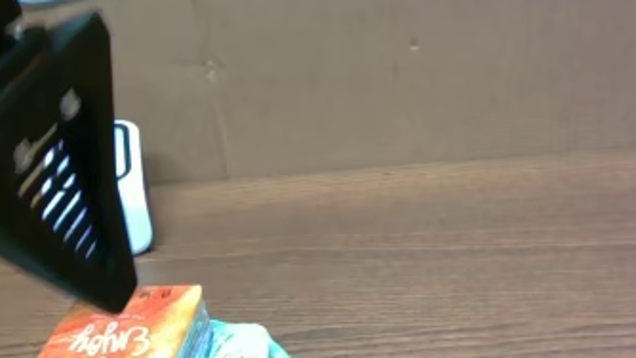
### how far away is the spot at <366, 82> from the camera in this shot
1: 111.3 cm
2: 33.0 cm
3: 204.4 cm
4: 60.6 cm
4

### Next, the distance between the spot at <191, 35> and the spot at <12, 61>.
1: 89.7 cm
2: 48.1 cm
2

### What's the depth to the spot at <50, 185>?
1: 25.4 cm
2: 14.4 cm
2

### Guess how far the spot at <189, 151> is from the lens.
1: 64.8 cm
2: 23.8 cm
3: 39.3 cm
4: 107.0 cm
1

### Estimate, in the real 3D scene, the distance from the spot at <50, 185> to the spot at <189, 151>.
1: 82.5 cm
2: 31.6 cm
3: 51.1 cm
3

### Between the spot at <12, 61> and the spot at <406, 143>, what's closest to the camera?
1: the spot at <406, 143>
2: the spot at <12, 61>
2

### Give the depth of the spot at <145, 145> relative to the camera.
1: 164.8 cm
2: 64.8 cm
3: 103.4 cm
2

